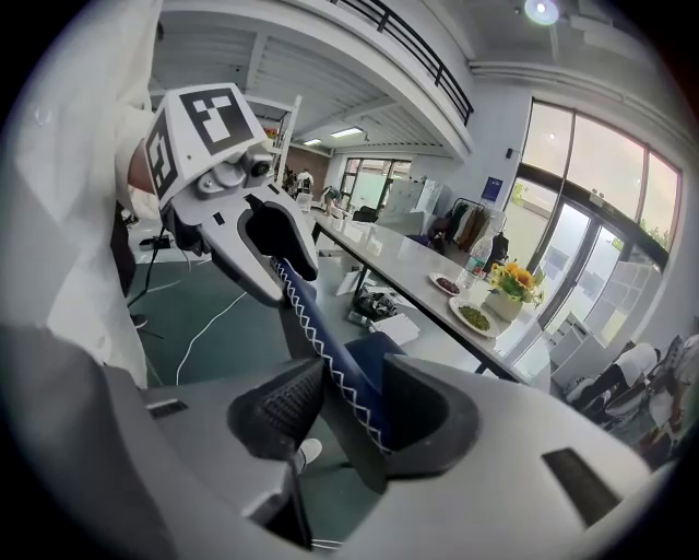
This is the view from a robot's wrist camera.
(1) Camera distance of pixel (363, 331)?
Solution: 1.26 metres.
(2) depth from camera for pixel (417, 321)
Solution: 1.56 metres.
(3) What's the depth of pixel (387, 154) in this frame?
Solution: 4.33 metres.
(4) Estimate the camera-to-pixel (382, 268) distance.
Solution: 0.50 metres.
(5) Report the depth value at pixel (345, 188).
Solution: 5.83 metres.
